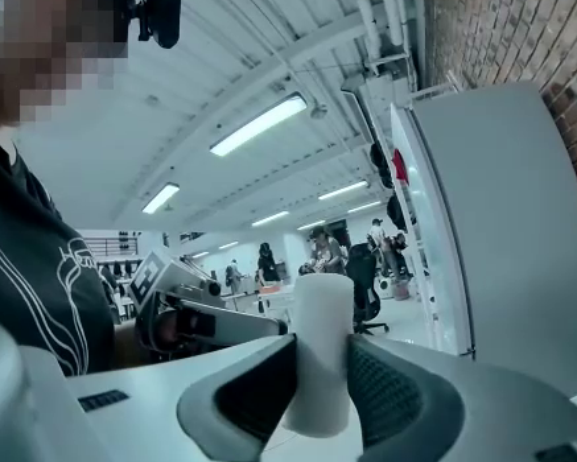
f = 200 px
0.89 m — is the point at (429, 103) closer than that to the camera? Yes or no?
Yes
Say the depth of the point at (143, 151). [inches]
98.3 in.
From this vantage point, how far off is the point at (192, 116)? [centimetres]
The point at (192, 116) sits about 217.4 cm away.
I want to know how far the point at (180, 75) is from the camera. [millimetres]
Close to 1591 mm.
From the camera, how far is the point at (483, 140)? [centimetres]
I'd say 41.6 cm.
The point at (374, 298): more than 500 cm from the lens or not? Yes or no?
No
